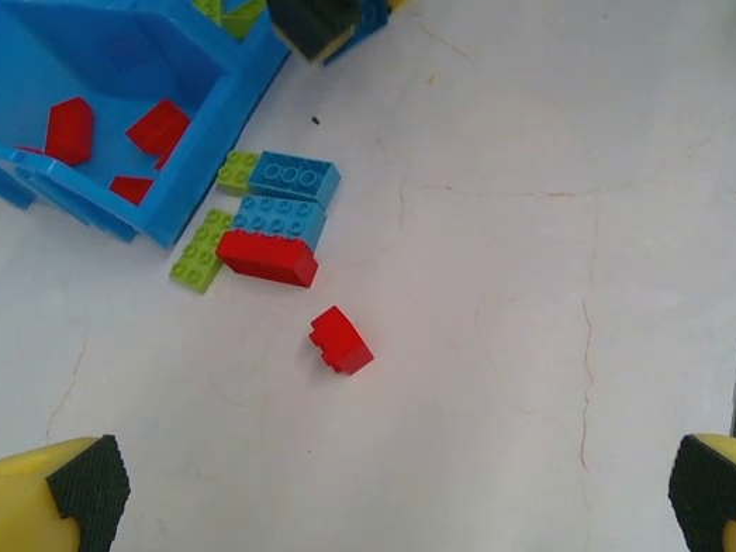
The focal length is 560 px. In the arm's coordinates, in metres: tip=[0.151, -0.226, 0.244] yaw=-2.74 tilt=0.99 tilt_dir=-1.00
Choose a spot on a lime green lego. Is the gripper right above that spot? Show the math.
Lime green lego: pixel (197, 265)
Spot straight below the gripper: (506, 535)
Gap right in the picture ~ -0.203 m
Gap up in the picture ~ 0.183 m
Picture right, in the arm's axes = (cos(yaw), sin(yaw)) = (cos(-2.74), sin(-2.74)) = (-0.920, -0.391)
Picture up, in the arm's axes = (-sin(yaw), cos(yaw)) = (0.391, -0.920)
Move = gap right * picture right + gap up * picture up = -0.203 * (-0.920, -0.391) + 0.183 * (0.391, -0.920) = (0.258, -0.089) m
Target = tip + move = (0.151, -0.226) + (0.258, -0.089) = (0.409, -0.315) m
Distance to move = sqrt(0.258**2 + (-0.089)**2) = 0.273 m
Lined up (within 0.02 m)? 0.273 >= 0.02, so no
